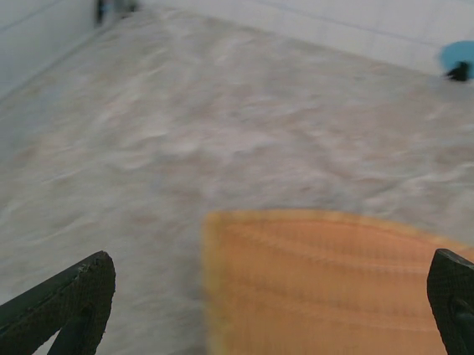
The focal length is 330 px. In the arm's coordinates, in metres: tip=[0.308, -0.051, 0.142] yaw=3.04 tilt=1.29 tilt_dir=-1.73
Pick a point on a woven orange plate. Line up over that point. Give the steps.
Woven orange plate: pixel (302, 281)
Spot straight below the gripper: below the picture
Offset right in the picture ≈ 0.046 m
Offset up in the picture ≈ 0.056 m
Picture right, in the arm's axes = (cos(yaw), sin(yaw)) = (cos(3.04), sin(3.04)) = (-0.995, 0.101)
Picture up, in the arm's axes = (-sin(yaw), cos(yaw)) = (-0.101, -0.995)
Move = offset right · picture right + offset up · picture up = 0.046 · (-0.995, 0.101) + 0.056 · (-0.101, -0.995) = (-0.051, -0.051) m
New position = tip + move = (0.308, -0.051) + (-0.051, -0.051) = (0.257, -0.102) m
Distance to move = √((-0.051)² + (-0.051)²) = 0.072 m
Lined up before moving (within 0.02 m)? 0.072 ≥ 0.02, so no
